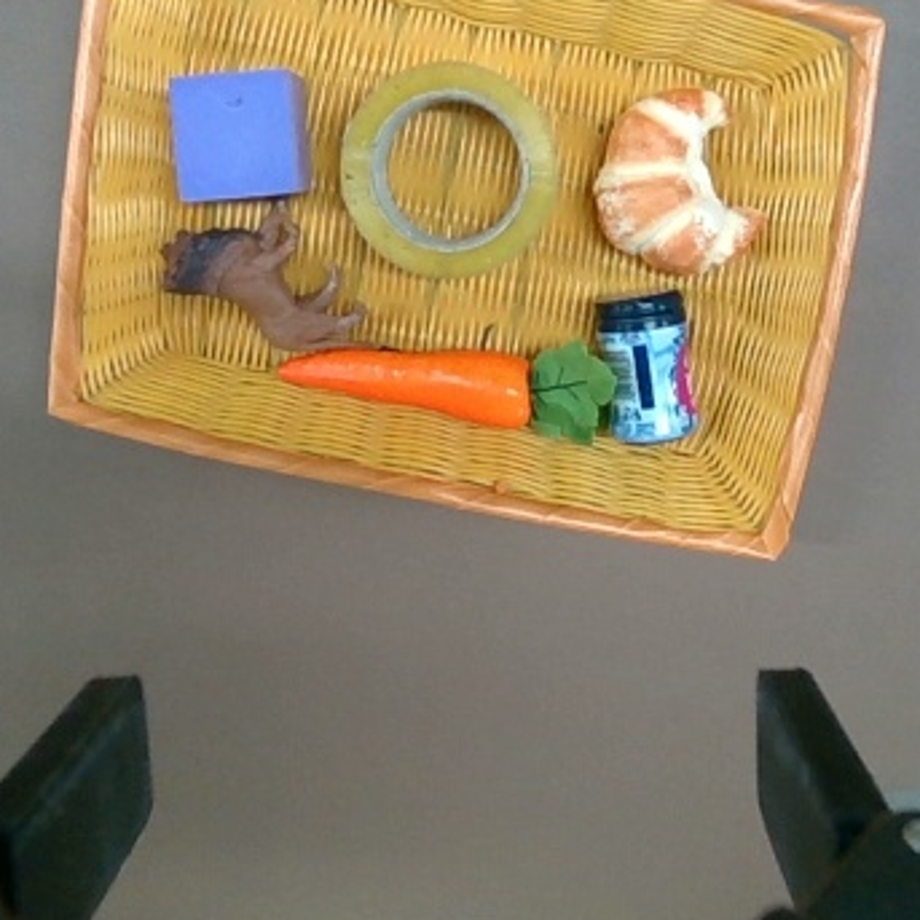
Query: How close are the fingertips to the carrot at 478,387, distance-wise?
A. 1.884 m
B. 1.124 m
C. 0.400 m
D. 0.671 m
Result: C.
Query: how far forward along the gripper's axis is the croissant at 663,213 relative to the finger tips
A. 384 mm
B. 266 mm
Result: A.
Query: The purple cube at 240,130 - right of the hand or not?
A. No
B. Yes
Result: A.
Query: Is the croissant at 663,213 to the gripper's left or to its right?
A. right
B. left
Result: A.
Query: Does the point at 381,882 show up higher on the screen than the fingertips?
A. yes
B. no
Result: B.
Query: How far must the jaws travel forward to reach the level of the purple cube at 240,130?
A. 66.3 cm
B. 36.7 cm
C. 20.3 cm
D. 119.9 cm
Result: B.
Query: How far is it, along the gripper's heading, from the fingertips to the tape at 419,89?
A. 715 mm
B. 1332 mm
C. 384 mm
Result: C.
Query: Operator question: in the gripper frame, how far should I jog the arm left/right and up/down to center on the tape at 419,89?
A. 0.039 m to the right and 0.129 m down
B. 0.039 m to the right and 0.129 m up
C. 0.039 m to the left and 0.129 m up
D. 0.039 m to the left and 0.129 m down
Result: C.
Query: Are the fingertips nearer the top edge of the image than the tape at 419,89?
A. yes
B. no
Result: B.
